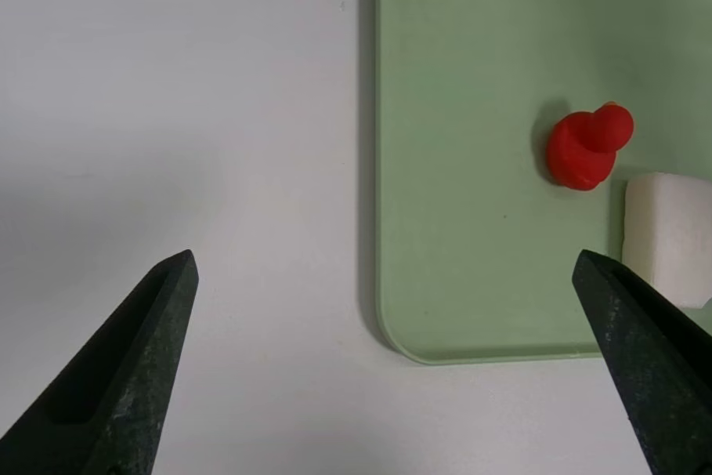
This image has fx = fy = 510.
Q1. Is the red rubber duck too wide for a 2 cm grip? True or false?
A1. true

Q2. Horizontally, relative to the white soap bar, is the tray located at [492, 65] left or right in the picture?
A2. left

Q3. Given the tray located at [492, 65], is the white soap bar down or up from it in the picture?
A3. down

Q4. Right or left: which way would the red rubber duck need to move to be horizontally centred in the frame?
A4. left

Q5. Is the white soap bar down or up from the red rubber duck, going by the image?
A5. down

